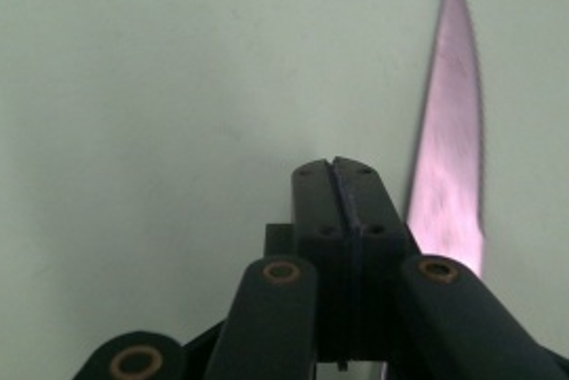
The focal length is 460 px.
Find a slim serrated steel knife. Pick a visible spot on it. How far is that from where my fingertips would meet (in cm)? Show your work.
Where the fingertips would meet: pixel (324, 197), depth ≈ 11.2 cm
Slim serrated steel knife: pixel (445, 197), depth ≈ 11.9 cm
Forward = object depth − fingertip depth = 11.9 − 11.2 = 0.7 cm
Right of the fingertips ≈ 3.2 cm
Down from the fingertips ≈ 0.0 cm
Distance = √(forward² + right² + down²) = √(0.7² + 3.2² + 0.0²) = 3.3 cm
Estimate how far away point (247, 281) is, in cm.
6.9
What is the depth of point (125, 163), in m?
0.132
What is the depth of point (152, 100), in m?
0.133
